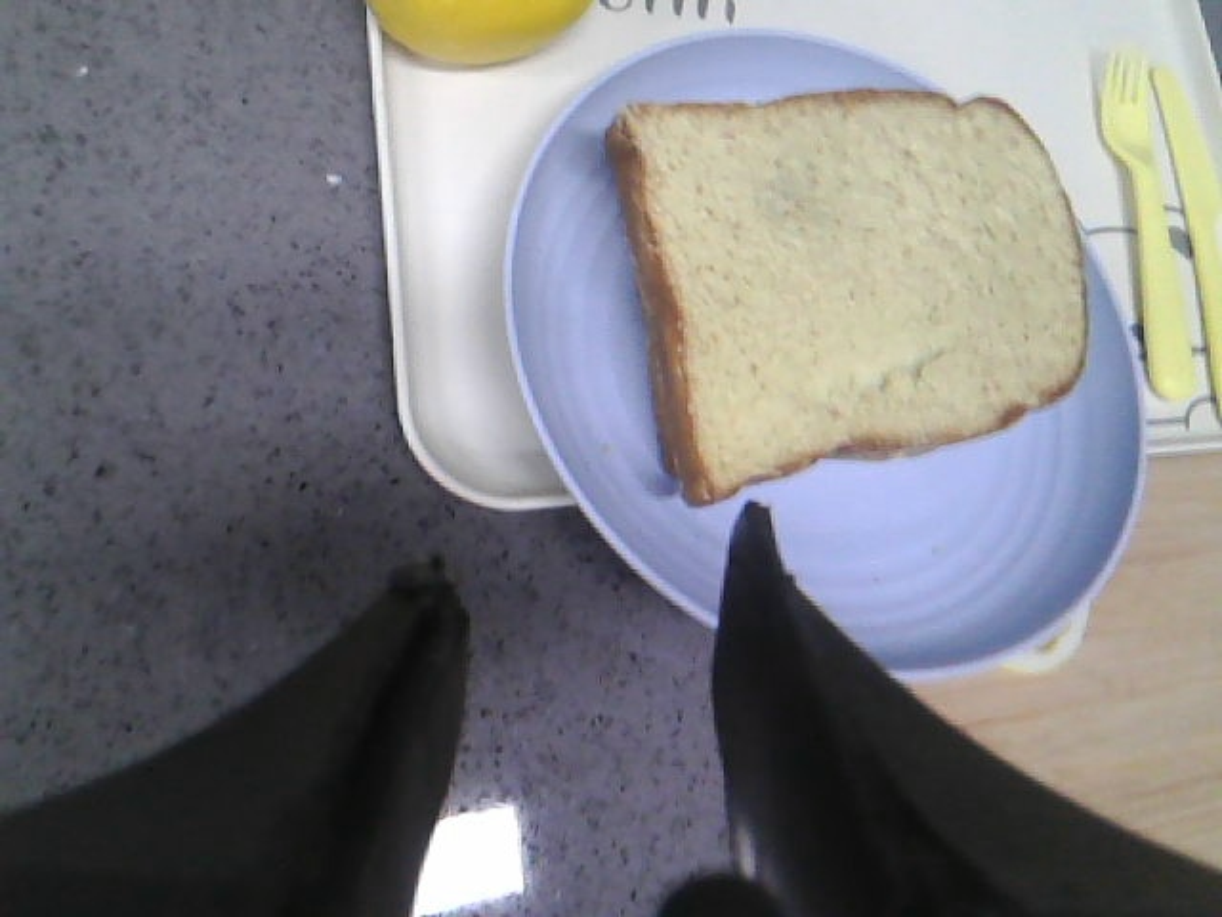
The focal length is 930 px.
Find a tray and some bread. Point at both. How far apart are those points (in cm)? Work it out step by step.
Tray: at (461, 132), depth ≈ 30.7 cm
Bread: at (863, 287), depth ≈ 26.5 cm
Difference in the image plane ≈ 13.3 cm
Depth difference = 30.7 − 26.5 = 4.2 cm
Total distance = √(difference in the image plane² + depth difference²) = √(13.3² + 4.2²) = 13.9 cm
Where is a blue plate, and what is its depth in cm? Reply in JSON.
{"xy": [951, 554], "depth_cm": 30.2}
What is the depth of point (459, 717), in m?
0.12
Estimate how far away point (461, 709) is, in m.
0.12
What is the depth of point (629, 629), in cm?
29.0
